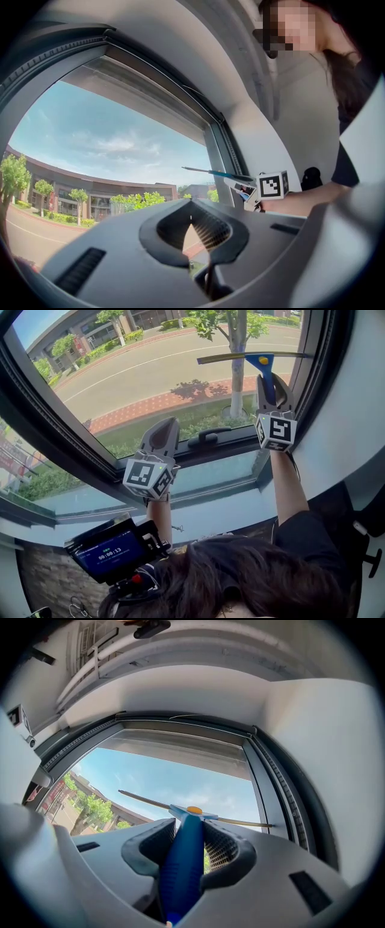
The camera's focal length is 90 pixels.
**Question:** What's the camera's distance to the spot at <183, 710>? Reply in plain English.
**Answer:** Approximately 45.0 cm.

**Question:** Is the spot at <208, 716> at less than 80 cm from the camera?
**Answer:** Yep

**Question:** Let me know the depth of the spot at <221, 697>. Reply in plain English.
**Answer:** That's 35.9 cm.

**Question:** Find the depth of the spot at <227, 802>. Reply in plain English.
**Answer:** The spot at <227, 802> sits about 29.9 cm away.

